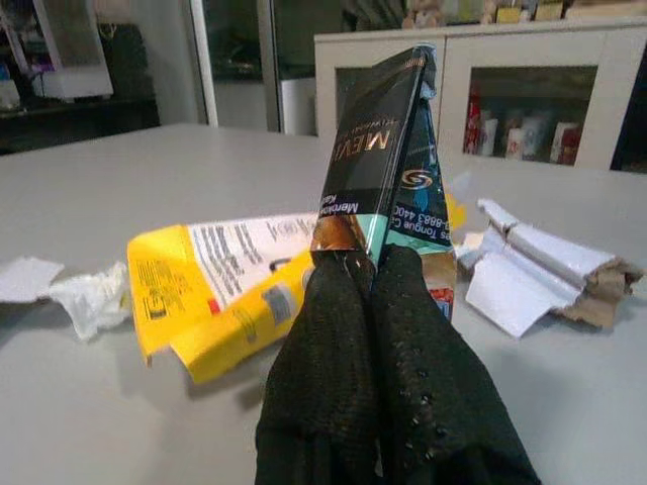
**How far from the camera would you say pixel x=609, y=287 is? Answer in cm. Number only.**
24.0

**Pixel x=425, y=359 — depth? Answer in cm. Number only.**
6.2

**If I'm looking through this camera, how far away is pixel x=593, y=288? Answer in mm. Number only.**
245

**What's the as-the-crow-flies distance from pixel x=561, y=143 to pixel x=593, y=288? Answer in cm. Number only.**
86.9

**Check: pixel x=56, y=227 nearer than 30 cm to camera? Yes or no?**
No

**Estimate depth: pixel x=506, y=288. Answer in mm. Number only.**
255

